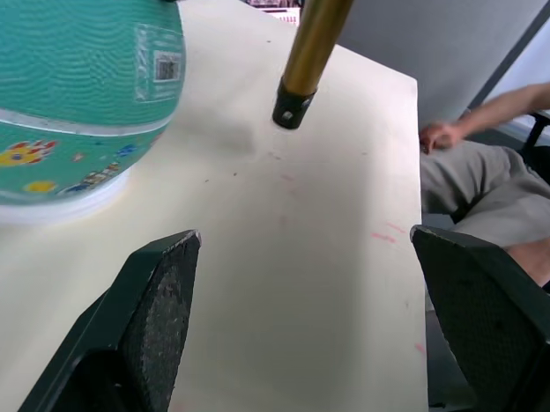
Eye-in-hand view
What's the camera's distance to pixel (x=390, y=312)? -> 246 mm
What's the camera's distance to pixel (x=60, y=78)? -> 130 mm
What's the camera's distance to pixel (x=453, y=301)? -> 82 mm
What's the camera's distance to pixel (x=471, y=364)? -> 74 mm
